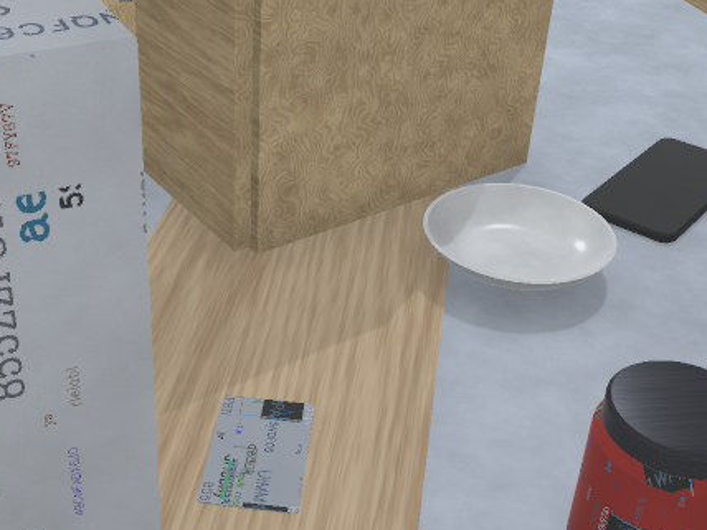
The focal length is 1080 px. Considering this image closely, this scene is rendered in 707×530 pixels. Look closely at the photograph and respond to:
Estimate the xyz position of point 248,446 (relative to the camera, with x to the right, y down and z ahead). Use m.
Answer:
(-0.059, 0.101, 0.600)

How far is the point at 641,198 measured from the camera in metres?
0.850

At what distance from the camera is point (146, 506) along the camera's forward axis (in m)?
0.414

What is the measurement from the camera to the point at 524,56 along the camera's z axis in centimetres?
83.8

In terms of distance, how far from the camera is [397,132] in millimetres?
792

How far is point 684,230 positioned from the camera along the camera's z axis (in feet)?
2.700

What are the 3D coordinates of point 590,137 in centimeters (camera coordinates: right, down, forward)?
(20.5, -11.1, 95.2)

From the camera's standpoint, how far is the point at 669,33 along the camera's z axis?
46.05 inches

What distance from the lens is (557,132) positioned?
957mm

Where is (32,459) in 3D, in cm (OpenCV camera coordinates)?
(-11.4, 6.9, 37.4)

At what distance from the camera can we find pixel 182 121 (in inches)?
30.17

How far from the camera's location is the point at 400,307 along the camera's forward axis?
0.722m
